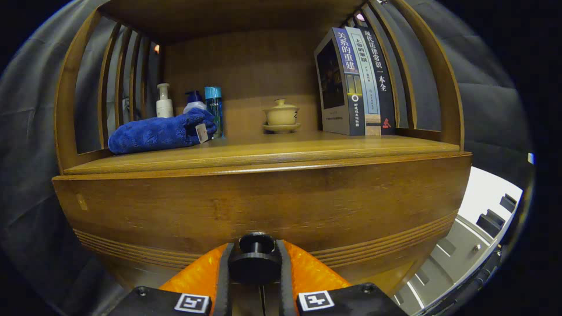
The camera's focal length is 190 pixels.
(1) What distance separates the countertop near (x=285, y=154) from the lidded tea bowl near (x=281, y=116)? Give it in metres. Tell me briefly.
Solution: My estimate is 0.278 m.
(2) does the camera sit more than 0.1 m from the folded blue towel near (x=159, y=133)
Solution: Yes
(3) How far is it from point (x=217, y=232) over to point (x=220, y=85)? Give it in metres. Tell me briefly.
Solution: Just about 0.469 m.
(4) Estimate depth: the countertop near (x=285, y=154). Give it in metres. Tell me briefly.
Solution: 0.158 m or so.
